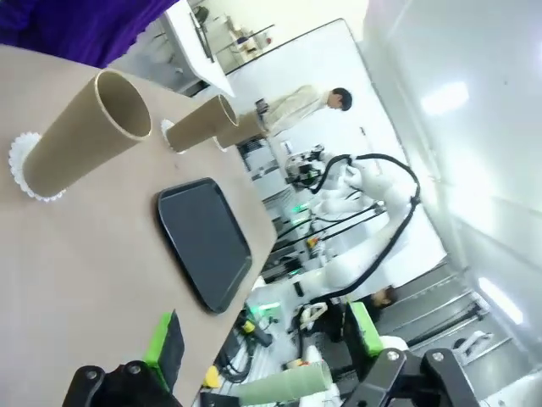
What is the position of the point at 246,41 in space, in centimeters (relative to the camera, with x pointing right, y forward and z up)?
(-28.7, 390.0, 235.7)

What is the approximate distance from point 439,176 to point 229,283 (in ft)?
12.121

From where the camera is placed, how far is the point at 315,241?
2477 mm

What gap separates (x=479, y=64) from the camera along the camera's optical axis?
2.014 meters

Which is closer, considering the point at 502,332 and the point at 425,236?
the point at 502,332

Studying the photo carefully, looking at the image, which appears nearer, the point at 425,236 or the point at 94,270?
the point at 94,270

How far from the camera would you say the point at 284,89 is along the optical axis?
3.443 m

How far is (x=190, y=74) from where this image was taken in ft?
4.146

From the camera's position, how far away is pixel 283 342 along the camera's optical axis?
1146 millimetres

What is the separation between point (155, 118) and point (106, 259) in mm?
432

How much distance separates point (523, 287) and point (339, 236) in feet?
6.729

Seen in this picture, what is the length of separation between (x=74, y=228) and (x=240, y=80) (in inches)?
138.14

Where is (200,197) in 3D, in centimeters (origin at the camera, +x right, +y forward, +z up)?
(-15.9, 72.9, 2.9)

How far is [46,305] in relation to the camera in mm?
248

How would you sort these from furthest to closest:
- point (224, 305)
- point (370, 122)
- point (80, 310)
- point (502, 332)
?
point (370, 122), point (502, 332), point (224, 305), point (80, 310)

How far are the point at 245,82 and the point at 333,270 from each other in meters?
3.053

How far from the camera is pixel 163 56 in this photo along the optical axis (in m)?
2.982

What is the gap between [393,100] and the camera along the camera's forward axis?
147.63 inches

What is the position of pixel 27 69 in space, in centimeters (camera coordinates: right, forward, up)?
(-35.5, 32.2, 20.8)

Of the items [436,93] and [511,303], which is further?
[436,93]

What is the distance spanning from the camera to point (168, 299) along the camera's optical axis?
0.453 metres

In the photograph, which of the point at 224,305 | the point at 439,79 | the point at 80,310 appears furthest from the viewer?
the point at 439,79

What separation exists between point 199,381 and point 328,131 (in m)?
3.403
